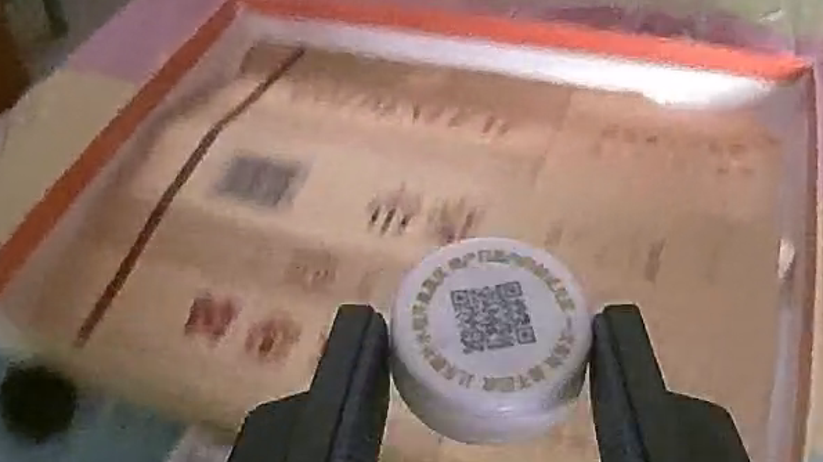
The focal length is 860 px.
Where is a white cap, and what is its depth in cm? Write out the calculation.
Pixel: (491, 320)
Opposite edges: (491, 238), (491, 441)
Size in the image = 441 - 238 = 203 px
True size: about 3.0 cm
Distance from the camera = focal length * true size / size in the image = 860 * 3.0 / 203 = 12.7 cm
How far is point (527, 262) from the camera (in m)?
0.125
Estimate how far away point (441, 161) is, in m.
0.366
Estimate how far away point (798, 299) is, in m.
0.287
